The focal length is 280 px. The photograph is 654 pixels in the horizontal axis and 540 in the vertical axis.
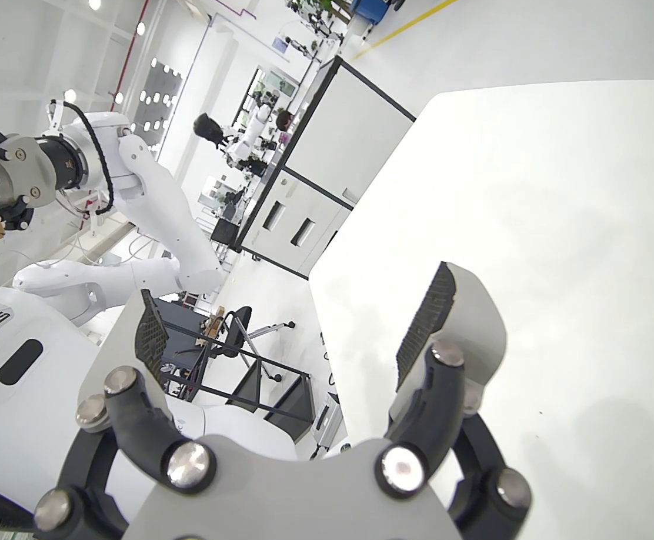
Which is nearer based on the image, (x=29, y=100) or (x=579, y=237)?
(x=579, y=237)

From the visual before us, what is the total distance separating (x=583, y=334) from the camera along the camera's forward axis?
26.4cm

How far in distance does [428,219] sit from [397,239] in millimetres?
73

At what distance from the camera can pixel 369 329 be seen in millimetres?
528

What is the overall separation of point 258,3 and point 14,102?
473.8cm

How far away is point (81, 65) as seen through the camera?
447.7cm

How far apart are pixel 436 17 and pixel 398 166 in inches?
98.40

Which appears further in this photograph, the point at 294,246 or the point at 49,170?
the point at 294,246

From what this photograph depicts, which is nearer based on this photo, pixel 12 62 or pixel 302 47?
pixel 12 62

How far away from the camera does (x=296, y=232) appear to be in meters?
1.121

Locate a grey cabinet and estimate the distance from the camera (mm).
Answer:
(314, 208), 1073 mm

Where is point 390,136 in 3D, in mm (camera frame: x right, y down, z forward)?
(205, -448, 964)

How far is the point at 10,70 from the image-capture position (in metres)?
3.352

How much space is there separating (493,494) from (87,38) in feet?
24.030

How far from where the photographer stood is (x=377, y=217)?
2.245 ft

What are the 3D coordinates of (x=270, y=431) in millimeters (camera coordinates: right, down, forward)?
(-108, 299, 506)

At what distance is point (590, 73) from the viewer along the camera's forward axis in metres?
0.947

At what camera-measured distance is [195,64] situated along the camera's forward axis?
18.520 feet
